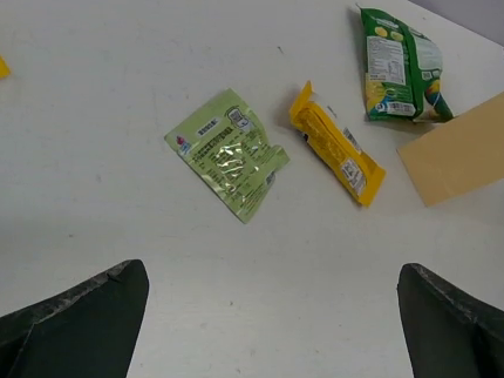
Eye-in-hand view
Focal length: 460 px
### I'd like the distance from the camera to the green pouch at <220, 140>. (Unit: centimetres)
Estimated at 42.7 centimetres.

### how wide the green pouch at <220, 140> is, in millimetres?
That'd be about 99 millimetres.

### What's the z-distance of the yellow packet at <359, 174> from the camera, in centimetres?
Roughly 49.8 centimetres from the viewpoint.

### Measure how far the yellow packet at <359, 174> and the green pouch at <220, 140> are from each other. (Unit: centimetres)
Approximately 15.9 centimetres.

